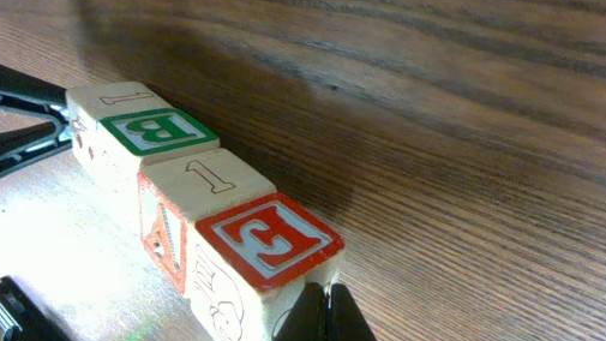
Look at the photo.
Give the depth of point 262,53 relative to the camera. About 12.3 centimetres
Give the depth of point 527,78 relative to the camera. About 7.9 centimetres
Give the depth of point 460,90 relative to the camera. About 8.9 centimetres
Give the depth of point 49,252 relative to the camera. About 33.7 centimetres
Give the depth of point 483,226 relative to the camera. About 9.5 centimetres
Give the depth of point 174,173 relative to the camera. About 11.8 centimetres
